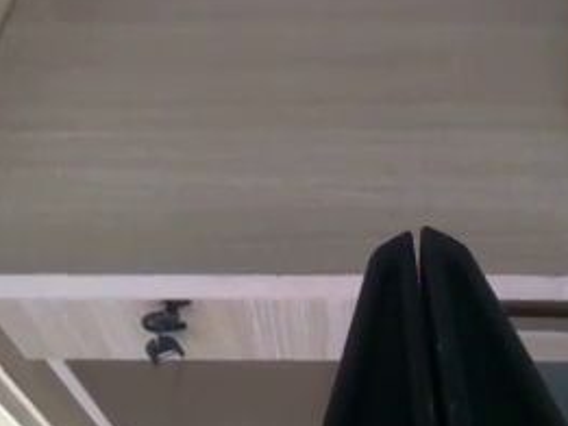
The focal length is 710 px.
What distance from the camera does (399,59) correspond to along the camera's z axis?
2.056ft

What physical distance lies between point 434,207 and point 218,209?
0.155 meters

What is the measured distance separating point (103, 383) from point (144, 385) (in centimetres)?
14.3

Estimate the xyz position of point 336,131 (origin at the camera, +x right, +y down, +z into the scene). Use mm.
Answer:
(40, -62, 574)

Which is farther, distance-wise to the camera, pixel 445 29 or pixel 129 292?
pixel 445 29

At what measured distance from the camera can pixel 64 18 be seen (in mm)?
687

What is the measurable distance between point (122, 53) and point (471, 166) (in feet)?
1.035

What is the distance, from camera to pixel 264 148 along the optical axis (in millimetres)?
566

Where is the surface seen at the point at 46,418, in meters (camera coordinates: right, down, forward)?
(-0.247, 0.216, 0.753)

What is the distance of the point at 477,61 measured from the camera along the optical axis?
0.622 metres

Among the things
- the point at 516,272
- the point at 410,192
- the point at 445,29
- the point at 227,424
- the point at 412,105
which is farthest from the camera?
the point at 227,424

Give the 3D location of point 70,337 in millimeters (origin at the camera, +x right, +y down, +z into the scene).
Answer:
(-176, 105, 604)

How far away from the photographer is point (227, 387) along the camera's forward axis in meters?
1.124

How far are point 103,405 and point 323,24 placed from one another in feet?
1.494

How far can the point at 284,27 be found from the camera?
0.663 metres

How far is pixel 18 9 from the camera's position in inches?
27.47

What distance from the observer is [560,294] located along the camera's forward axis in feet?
1.581

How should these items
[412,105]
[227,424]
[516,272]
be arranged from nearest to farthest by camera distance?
[516,272] < [412,105] < [227,424]

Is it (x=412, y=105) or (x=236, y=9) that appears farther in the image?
(x=236, y=9)

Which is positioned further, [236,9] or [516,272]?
[236,9]

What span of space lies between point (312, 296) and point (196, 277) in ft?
0.260

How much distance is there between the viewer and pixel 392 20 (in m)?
0.663

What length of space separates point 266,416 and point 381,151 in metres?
0.657
